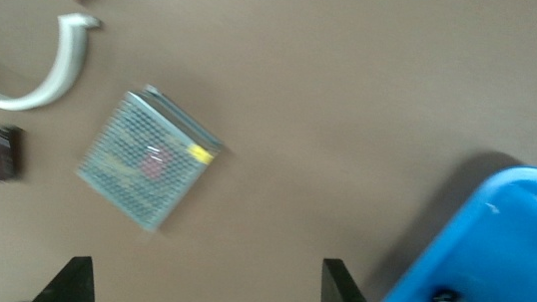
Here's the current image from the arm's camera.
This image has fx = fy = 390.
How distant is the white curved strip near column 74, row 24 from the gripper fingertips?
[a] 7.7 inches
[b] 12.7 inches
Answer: b
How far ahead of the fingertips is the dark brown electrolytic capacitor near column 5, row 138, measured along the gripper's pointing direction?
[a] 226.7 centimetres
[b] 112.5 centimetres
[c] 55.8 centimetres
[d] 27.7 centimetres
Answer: d
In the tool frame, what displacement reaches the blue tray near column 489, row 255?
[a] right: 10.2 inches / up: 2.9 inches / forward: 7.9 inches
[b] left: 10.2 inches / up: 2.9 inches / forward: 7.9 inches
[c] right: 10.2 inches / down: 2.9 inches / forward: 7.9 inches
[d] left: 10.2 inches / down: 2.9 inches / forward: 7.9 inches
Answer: c
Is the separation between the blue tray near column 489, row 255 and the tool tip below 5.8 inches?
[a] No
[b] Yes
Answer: a
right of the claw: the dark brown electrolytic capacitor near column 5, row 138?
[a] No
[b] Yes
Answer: a
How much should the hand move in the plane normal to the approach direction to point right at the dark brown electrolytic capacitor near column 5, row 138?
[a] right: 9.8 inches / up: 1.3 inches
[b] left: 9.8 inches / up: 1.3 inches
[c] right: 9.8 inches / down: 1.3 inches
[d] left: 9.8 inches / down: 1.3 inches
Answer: b
